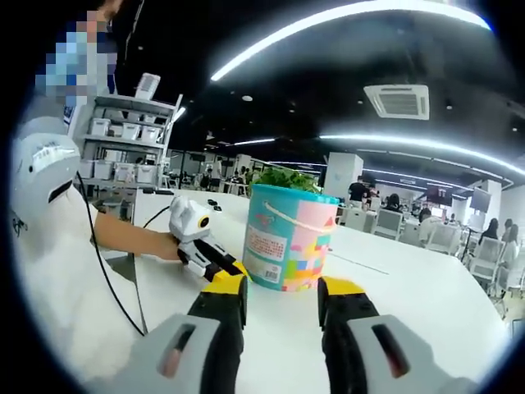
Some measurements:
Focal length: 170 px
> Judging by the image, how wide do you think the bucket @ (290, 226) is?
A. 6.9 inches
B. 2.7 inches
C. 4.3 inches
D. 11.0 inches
A. 6.9 inches
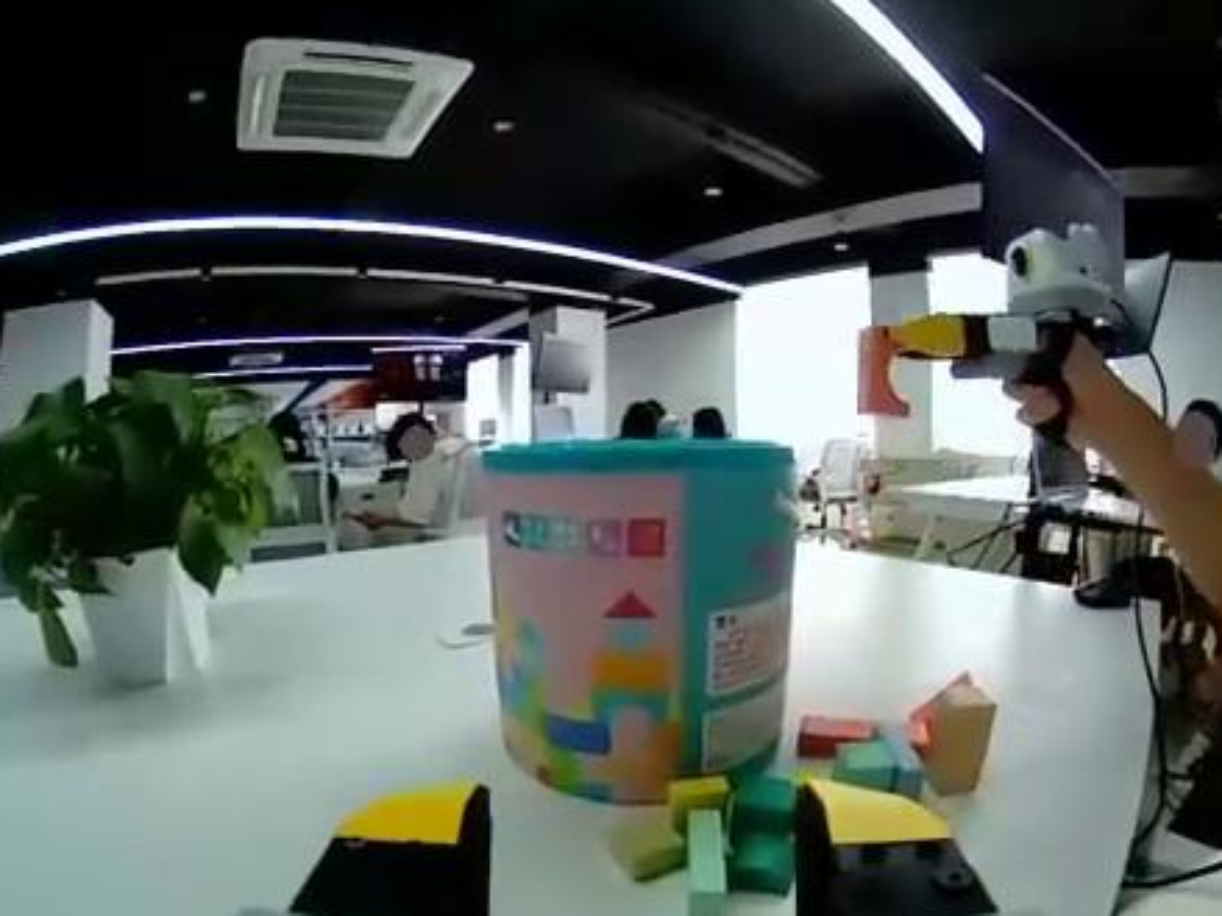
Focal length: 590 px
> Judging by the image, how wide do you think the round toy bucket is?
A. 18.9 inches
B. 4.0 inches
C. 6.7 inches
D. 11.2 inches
C. 6.7 inches
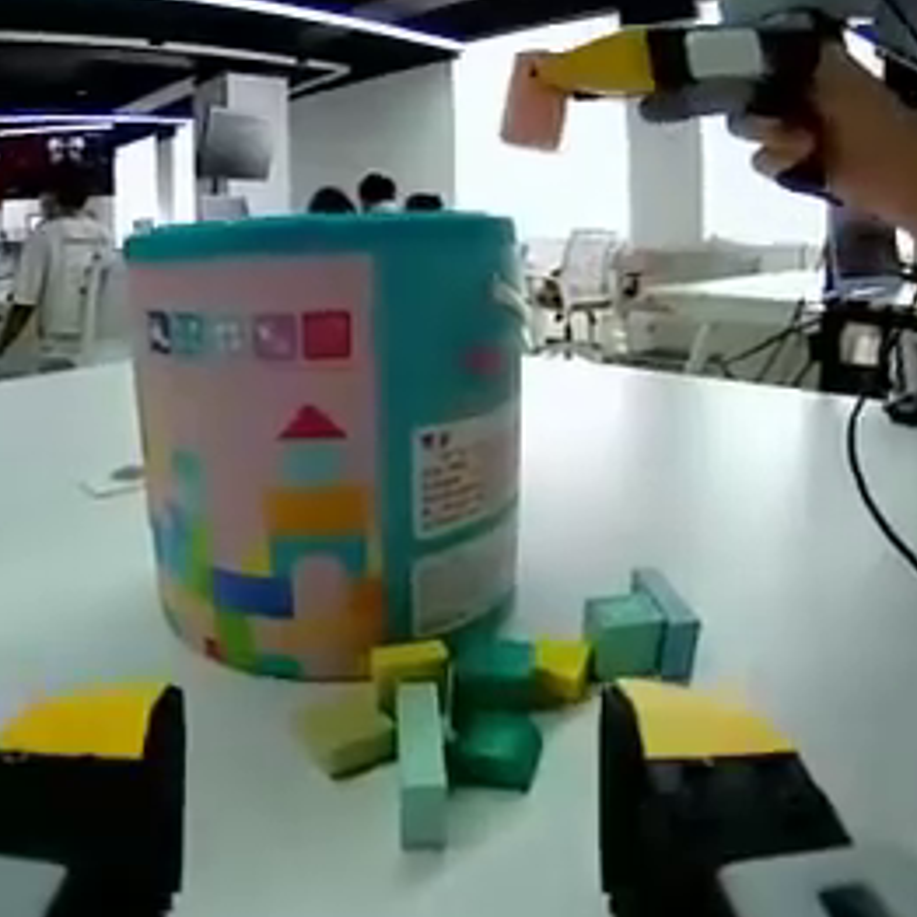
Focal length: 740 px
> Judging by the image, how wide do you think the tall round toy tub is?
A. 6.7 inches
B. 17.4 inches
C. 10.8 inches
A. 6.7 inches
